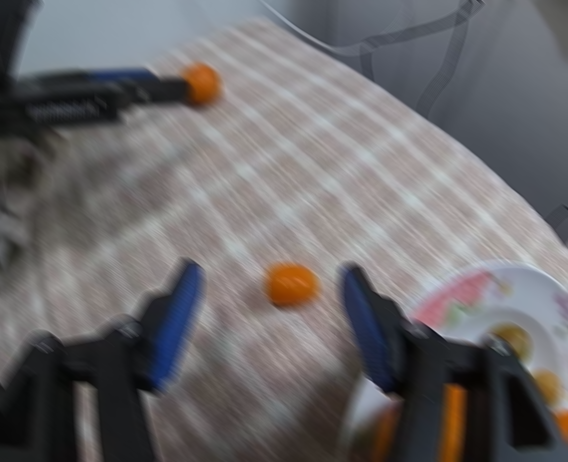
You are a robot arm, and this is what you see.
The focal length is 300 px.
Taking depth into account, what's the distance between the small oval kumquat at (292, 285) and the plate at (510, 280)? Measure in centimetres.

13.1 cm.

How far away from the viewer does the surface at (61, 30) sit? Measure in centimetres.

19.3 cm.

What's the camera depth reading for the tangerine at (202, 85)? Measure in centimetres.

23.4 cm.

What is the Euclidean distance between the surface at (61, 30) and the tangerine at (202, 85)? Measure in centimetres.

18.1 cm.

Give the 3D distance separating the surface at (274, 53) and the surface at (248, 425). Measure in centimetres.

33.5 cm.

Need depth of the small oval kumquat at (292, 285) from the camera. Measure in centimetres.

15.9 cm.

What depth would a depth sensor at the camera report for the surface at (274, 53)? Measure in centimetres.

28.7 cm.

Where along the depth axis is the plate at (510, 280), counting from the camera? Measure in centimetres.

13.9 cm.

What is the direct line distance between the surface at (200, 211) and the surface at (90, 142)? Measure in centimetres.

14.8 cm.

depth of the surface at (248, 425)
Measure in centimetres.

13.8 cm.

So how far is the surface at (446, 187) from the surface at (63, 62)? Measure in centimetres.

39.4 cm.

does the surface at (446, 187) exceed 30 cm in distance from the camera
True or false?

False.

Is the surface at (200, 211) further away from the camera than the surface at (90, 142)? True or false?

False.

